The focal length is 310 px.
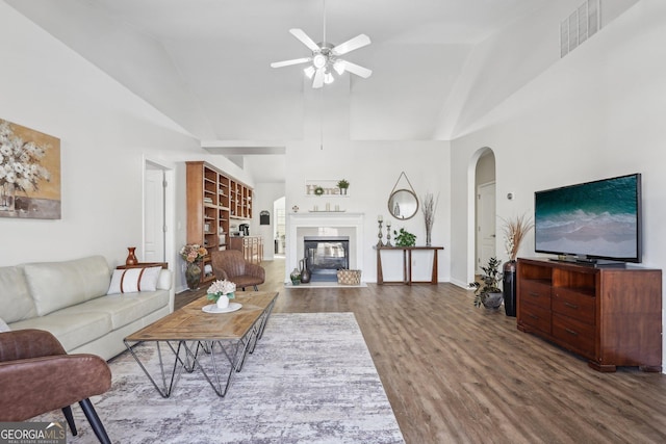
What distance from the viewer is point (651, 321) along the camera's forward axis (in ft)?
7.85

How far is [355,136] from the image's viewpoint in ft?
23.4

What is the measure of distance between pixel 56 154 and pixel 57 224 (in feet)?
2.17

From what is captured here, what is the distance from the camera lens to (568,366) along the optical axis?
2.51 meters

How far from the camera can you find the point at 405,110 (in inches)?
258

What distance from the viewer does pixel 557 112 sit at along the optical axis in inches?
139

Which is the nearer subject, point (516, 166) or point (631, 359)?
point (631, 359)

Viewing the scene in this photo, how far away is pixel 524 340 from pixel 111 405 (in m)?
3.48

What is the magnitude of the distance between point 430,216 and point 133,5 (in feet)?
18.2

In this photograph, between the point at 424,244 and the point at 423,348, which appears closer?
the point at 423,348

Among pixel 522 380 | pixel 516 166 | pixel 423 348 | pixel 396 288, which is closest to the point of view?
pixel 522 380

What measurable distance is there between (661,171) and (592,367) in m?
1.64

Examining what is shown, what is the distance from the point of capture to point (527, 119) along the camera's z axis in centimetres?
405

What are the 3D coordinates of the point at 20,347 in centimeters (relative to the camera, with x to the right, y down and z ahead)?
(-163, 66, 162)

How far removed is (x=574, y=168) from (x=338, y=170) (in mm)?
3865

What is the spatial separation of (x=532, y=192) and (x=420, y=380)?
294 centimetres

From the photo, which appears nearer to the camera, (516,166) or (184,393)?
(184,393)

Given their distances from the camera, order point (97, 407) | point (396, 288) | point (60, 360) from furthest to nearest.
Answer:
point (396, 288)
point (97, 407)
point (60, 360)

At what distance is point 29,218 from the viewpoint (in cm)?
270

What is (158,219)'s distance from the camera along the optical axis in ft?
17.1

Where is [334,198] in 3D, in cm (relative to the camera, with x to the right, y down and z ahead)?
(3, -48, 625)

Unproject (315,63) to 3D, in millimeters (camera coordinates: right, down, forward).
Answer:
(-185, -1707, 3357)

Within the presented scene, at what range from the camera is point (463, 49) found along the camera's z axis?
527 centimetres
